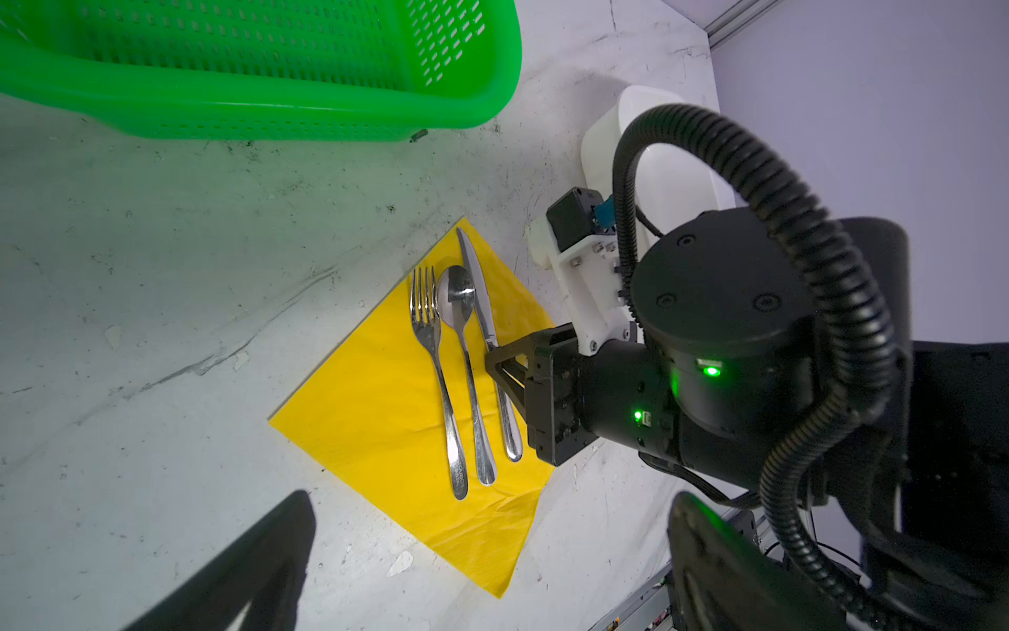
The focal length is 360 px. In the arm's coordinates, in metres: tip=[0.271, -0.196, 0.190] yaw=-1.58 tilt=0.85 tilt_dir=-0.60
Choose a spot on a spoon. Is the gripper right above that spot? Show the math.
Spoon: at (464, 350)
Going straight down, the gripper lands at: (354, 442)
Error right in the image ≈ 0.079 m
Error up in the image ≈ 0.061 m
Image right, in the arm's axes = (cos(yaw), sin(yaw)) = (cos(-1.58), sin(-1.58)) = (-0.009, -1.000)
Image up, in the arm's axes = (-sin(yaw), cos(yaw)) = (1.000, -0.009)
Move = error right × image right + error up × image up = 0.079 × (-0.009, -1.000) + 0.061 × (1.000, -0.009) = (0.060, -0.080) m
Goal = tip + move = (0.271, -0.196) + (0.060, -0.080) = (0.331, -0.276) m
Distance to move = √(0.060² + (-0.080)²) = 0.100 m
Lined up (within 0.02 m)? 0.100 ≥ 0.02, so no
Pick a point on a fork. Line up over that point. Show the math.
Fork: at (436, 371)
Going straight down, the gripper lands at: (354, 442)
Error right in the image ≈ 0.056 m
Error up in the image ≈ 0.045 m
Image right, in the arm's axes = (cos(yaw), sin(yaw)) = (cos(-1.58), sin(-1.58)) = (-0.009, -1.000)
Image up, in the arm's axes = (-sin(yaw), cos(yaw)) = (1.000, -0.009)
Move = error right × image right + error up × image up = 0.056 × (-0.009, -1.000) + 0.045 × (1.000, -0.009) = (0.044, -0.056) m
Goal = tip + move = (0.271, -0.196) + (0.044, -0.056) = (0.315, -0.252) m
Distance to move = √(0.044² + (-0.056)²) = 0.071 m
Lined up to begin with (within 0.02 m)? 0.071 ≥ 0.02, so no
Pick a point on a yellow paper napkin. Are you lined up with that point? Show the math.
Yellow paper napkin: at (376, 398)
Going straight down, the gripper lands at: (354, 442)
Error right in the image ≈ 0.013 m
Error up in the image ≈ 0.026 m
Image right, in the arm's axes = (cos(yaw), sin(yaw)) = (cos(-1.58), sin(-1.58)) = (-0.009, -1.000)
Image up, in the arm's axes = (-sin(yaw), cos(yaw)) = (1.000, -0.009)
Move = error right × image right + error up × image up = 0.013 × (-0.009, -1.000) + 0.026 × (1.000, -0.009) = (0.026, -0.013) m
Goal = tip + move = (0.271, -0.196) + (0.026, -0.013) = (0.297, -0.209) m
Distance to move = √(0.026² + (-0.013)²) = 0.029 m
Lined up (within 0.02 m)? 0.029 ≥ 0.02, so no
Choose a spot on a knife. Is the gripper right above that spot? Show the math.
Knife: at (480, 295)
Going straight down, the gripper lands at: (354, 442)
Error right in the image ≈ 0.086 m
Error up in the image ≈ 0.102 m
Image right, in the arm's axes = (cos(yaw), sin(yaw)) = (cos(-1.58), sin(-1.58)) = (-0.009, -1.000)
Image up, in the arm's axes = (-sin(yaw), cos(yaw)) = (1.000, -0.009)
Move = error right × image right + error up × image up = 0.086 × (-0.009, -1.000) + 0.102 × (1.000, -0.009) = (0.101, -0.087) m
Goal = tip + move = (0.271, -0.196) + (0.101, -0.087) = (0.372, -0.283) m
Distance to move = √(0.101² + (-0.087)²) = 0.133 m
Lined up (within 0.02 m)? 0.133 ≥ 0.02, so no
